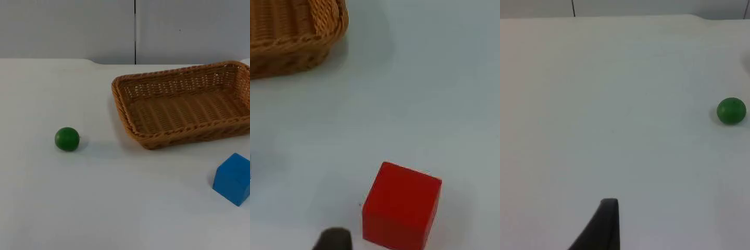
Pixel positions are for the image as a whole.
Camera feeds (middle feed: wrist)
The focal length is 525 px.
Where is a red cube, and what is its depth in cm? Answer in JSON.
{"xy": [401, 208], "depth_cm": 38.0}
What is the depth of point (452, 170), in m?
0.47
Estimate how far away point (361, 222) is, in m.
0.43
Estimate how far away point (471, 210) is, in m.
0.44
